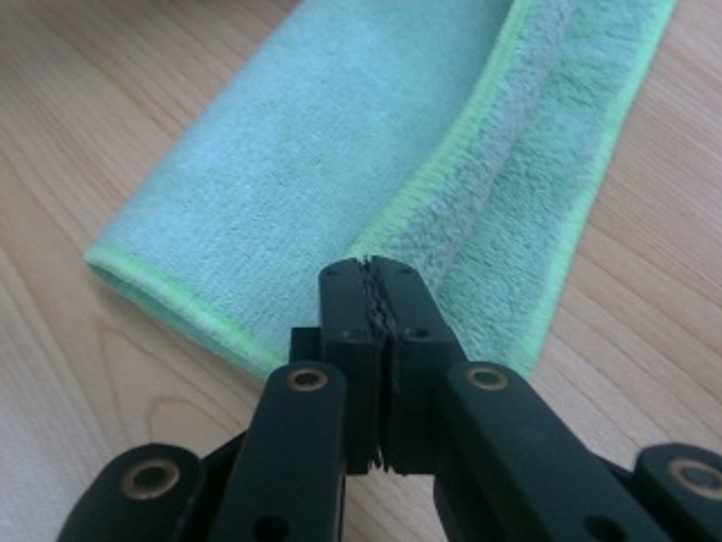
[INFO] depth offset point (668, 89) relative to point (565, 412): 5.1 centimeters
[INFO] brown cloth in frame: No
[INFO] the cloth at pixel (364, 145) depth estimate: 16.0 centimeters
[INFO] point (332, 287) z distance from camera: 9.2 centimeters
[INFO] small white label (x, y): Not in frame
